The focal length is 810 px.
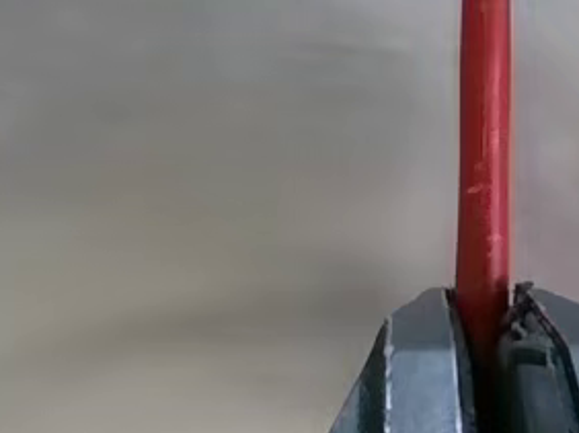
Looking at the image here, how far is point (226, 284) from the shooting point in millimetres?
120

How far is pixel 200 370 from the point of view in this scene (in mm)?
114

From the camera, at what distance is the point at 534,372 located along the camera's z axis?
70 millimetres

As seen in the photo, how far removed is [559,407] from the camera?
6.5 cm

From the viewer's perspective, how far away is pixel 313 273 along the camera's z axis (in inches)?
4.69

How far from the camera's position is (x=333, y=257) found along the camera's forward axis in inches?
4.72

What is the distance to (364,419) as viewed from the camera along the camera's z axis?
0.067m

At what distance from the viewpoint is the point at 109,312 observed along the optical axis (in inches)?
4.69

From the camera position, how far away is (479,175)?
0.324 ft
